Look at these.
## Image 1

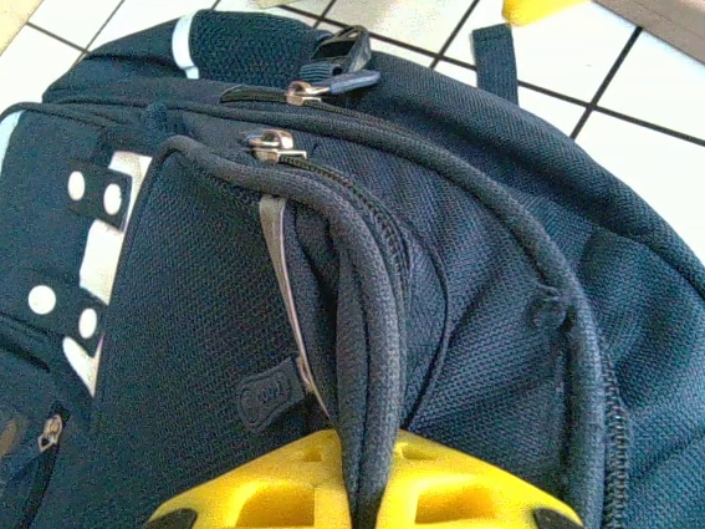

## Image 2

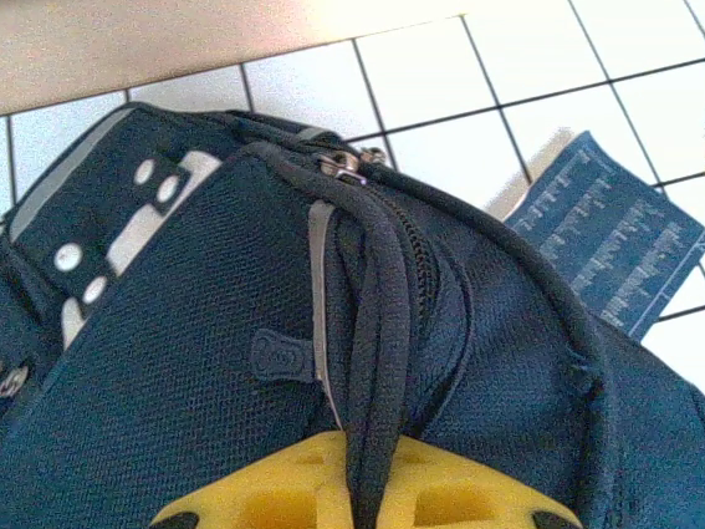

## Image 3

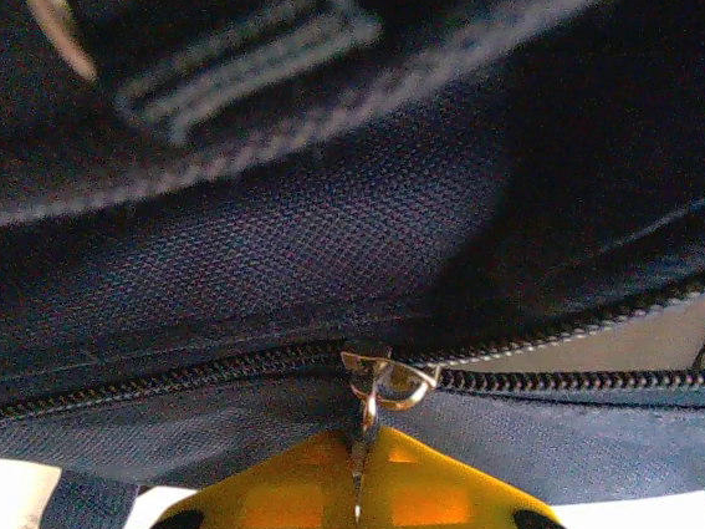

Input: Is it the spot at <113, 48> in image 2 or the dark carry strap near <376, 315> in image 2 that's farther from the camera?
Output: the spot at <113, 48> in image 2
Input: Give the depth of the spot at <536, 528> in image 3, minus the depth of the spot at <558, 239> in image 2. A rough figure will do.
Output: -303mm
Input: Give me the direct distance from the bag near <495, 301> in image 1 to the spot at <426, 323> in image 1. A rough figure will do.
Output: 16mm
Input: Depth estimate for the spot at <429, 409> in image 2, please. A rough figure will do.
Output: 95mm
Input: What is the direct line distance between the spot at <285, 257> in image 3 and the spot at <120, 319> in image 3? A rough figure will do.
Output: 35mm
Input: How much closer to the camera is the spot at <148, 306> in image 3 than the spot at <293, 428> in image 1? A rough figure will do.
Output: 22mm
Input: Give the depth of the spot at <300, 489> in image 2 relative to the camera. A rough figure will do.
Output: 70mm
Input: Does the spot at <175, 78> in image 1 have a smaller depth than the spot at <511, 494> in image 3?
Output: no
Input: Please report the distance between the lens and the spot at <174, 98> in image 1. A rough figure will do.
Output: 217mm
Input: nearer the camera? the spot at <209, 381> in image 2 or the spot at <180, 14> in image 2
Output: the spot at <209, 381> in image 2
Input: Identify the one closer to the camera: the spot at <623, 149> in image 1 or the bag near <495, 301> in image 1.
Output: the bag near <495, 301> in image 1
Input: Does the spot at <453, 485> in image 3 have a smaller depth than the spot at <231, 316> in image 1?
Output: yes
